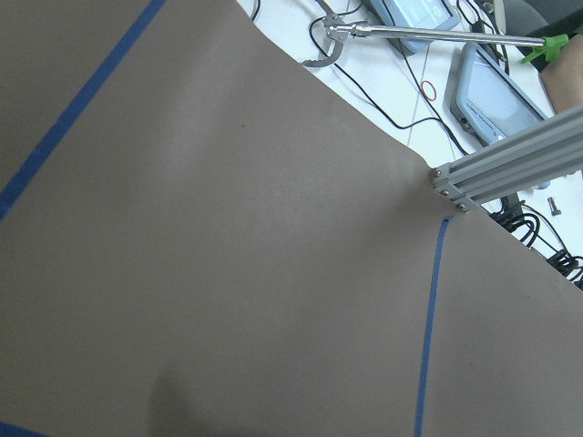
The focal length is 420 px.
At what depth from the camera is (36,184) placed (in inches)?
11.43

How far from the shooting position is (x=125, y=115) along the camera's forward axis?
1.114 feet

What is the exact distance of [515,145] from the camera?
45.2 centimetres

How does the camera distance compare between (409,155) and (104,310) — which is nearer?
(104,310)

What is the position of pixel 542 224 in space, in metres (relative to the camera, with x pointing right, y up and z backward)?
(0.524, -0.007, -0.886)

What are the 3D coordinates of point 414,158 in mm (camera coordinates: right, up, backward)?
(153, 78, -528)

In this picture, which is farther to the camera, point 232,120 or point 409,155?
point 409,155

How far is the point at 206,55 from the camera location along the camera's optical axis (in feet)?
1.31

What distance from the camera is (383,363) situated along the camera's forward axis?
412 millimetres

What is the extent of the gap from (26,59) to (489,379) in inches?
21.75

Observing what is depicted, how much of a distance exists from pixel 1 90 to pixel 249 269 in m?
0.22

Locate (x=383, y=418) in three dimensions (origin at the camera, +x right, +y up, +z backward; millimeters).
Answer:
(85, -183, -393)

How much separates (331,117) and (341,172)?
0.07 meters

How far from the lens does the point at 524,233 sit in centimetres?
73.4

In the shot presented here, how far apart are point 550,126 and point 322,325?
30.3 cm

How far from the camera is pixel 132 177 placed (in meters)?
0.33

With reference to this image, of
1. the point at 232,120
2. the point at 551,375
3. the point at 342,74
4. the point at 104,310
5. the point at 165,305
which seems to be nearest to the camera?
the point at 104,310

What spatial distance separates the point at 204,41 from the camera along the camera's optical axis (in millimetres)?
404

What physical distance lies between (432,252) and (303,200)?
184 mm

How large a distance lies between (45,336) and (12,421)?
0.165ft

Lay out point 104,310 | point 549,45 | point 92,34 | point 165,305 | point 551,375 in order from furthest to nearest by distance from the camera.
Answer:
point 549,45
point 551,375
point 92,34
point 165,305
point 104,310

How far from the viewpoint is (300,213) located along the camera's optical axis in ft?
1.34

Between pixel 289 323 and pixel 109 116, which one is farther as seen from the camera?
pixel 289 323
